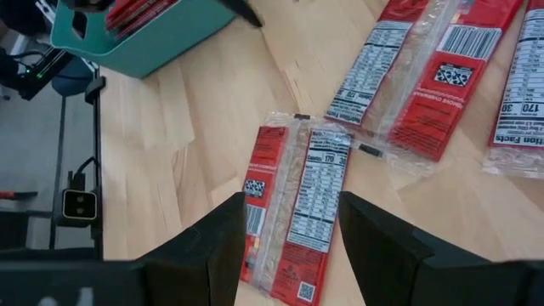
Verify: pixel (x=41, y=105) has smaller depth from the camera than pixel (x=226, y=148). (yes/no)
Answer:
no
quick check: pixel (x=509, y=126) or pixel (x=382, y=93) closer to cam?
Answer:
pixel (x=509, y=126)
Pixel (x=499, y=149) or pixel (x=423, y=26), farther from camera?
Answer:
pixel (x=423, y=26)
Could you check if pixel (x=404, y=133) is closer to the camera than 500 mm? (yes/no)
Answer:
yes
